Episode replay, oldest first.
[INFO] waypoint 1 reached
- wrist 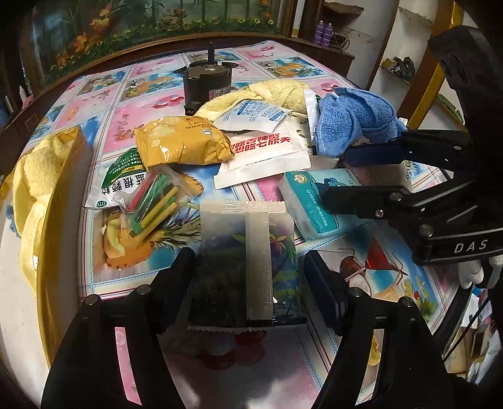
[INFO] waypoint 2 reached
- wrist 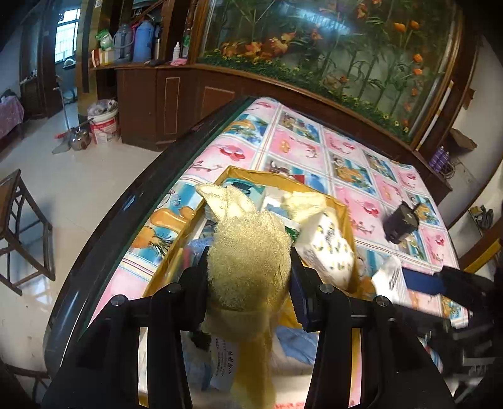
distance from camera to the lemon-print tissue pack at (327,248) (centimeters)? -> 16
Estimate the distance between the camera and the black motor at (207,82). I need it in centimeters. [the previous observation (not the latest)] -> 17
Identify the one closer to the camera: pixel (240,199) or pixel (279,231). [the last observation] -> pixel (279,231)
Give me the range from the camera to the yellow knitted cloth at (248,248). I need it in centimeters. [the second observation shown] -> 10
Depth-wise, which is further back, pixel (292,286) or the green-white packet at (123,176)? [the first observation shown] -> green-white packet at (123,176)
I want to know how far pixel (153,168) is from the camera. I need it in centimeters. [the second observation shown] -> 28
